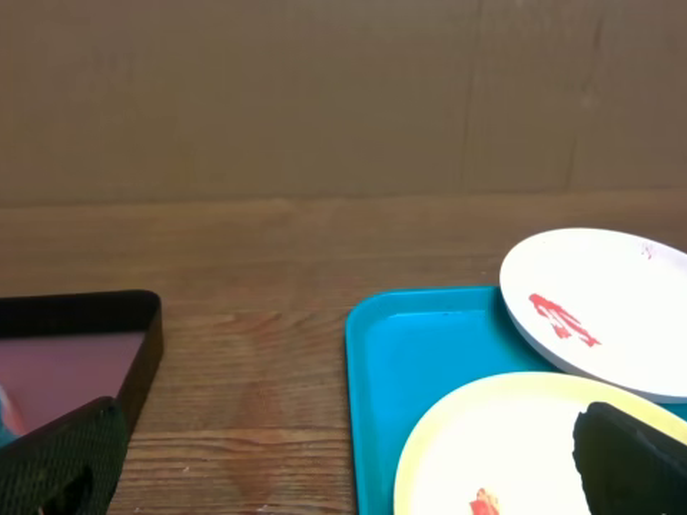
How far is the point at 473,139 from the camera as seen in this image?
23.45 inches

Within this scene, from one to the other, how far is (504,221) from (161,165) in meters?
0.441

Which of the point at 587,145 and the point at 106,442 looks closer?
the point at 106,442

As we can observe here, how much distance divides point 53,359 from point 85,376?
37 mm

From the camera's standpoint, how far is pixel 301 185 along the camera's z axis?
2.050 ft

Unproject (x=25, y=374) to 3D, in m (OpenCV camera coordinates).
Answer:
(-0.231, 0.085, 0.337)

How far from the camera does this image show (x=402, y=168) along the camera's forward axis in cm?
61.3

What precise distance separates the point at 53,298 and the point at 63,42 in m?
0.349

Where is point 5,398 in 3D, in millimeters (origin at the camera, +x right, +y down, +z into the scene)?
(-213, 89, 293)

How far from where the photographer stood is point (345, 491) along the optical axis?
0.259m

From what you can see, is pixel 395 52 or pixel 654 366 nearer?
pixel 654 366

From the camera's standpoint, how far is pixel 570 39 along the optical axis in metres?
0.539

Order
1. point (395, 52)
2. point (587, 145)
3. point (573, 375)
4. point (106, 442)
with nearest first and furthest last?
point (106, 442) < point (573, 375) < point (395, 52) < point (587, 145)

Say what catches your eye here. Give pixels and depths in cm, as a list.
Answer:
- tray [385,358]: 34.6 cm
- brown wall [324,102]: 57.3 cm

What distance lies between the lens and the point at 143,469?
0.901ft

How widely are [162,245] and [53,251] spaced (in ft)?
0.393

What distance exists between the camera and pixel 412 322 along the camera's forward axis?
382mm

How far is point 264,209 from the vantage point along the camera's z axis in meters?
0.597
